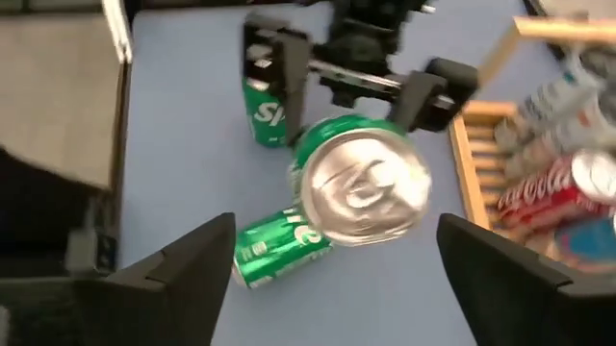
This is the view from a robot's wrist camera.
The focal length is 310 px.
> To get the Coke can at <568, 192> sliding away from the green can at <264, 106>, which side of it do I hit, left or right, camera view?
left
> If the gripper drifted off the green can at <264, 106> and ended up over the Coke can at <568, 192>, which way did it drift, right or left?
right
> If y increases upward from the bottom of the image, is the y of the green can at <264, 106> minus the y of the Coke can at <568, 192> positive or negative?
positive
